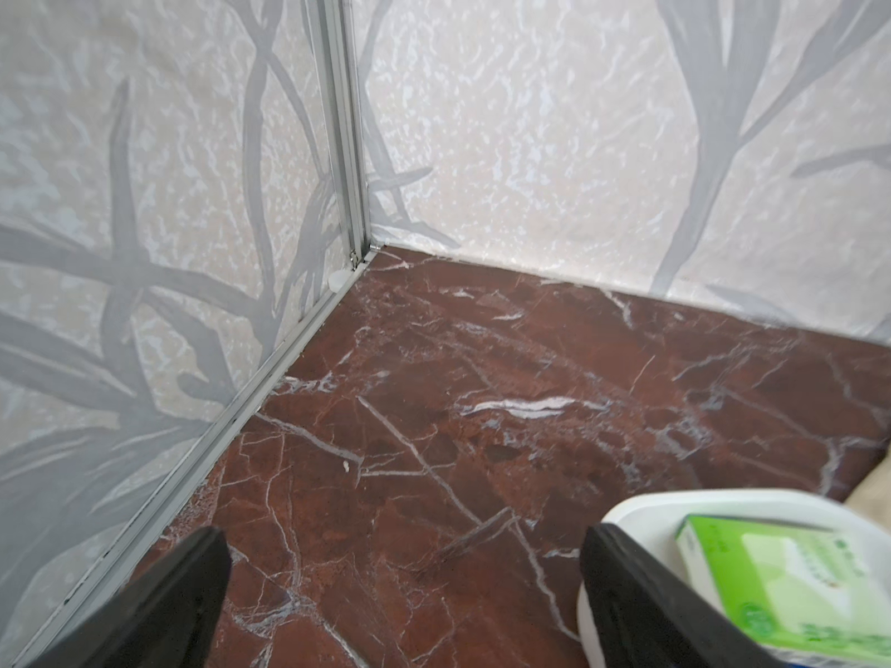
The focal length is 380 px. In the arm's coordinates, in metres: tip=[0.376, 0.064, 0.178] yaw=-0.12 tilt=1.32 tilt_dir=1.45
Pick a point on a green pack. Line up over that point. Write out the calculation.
Green pack: pixel (796, 583)
Where the gripper would land: below the picture
Offset right in the picture ≈ 0.184 m
Offset up in the picture ≈ 0.020 m
Picture right, in the arm's axes = (cos(yaw), sin(yaw)) = (cos(-0.12), sin(-0.12)) = (0.993, -0.120)
Picture up, in the arm's axes = (-sin(yaw), cos(yaw)) = (0.120, 0.993)
Move = offset right * picture right + offset up * picture up = 0.184 * (0.993, -0.120) + 0.020 * (0.120, 0.993) = (0.185, -0.002) m
Goal = tip + move = (0.376, 0.064) + (0.185, -0.002) = (0.561, 0.062) m
Length of the move = sqrt(0.185^2 + (-0.002)^2) = 0.185 m
Lined up to begin with (within 0.02 m)? 0.185 >= 0.02, so no
